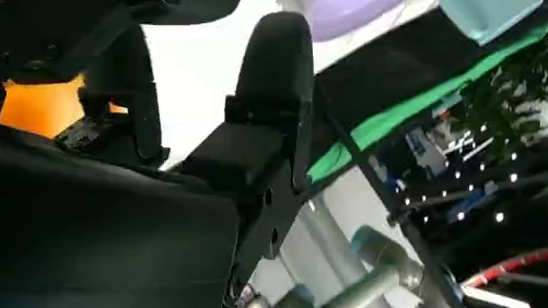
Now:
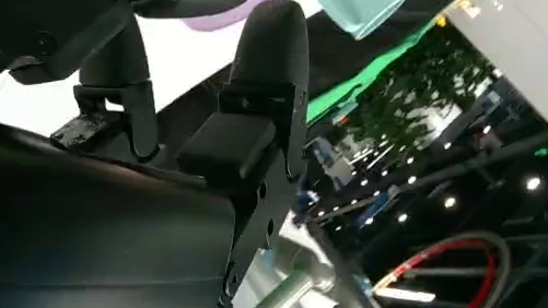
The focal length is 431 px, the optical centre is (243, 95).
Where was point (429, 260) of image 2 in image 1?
[528, 266]
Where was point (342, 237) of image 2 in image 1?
[429, 229]
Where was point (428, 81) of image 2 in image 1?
[544, 72]
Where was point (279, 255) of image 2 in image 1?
[367, 246]
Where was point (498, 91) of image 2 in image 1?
out of view
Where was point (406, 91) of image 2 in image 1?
[516, 82]
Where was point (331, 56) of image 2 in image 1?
[440, 49]
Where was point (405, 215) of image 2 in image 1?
[502, 215]
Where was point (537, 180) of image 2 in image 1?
out of view
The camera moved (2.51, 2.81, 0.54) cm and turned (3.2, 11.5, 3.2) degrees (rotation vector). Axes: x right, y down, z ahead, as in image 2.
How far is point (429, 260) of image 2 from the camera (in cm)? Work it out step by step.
Match in image 1: (528, 266)
Lens distortion: small
Without the rotation = (528, 266) rotated by (-3.2, -11.5, -3.2) degrees = (430, 262)
Parallax in y = 262 - 260 = 2 px, too small to triangulate
Depth ≈ 461.4 cm
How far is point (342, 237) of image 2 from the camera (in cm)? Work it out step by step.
Match in image 1: (429, 229)
Lens distortion: small
Without the rotation = (429, 229) rotated by (-3.2, -11.5, -3.2) degrees = (343, 239)
Parallax in y = 239 - 237 = 2 px, too small to triangulate
Depth ≈ 538.5 cm
